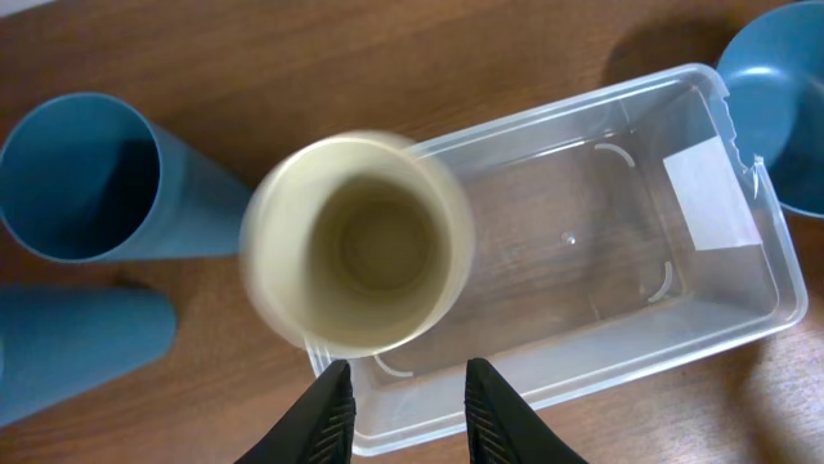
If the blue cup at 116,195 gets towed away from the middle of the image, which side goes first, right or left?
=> Left.
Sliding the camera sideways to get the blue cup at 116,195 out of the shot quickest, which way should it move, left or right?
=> Right.
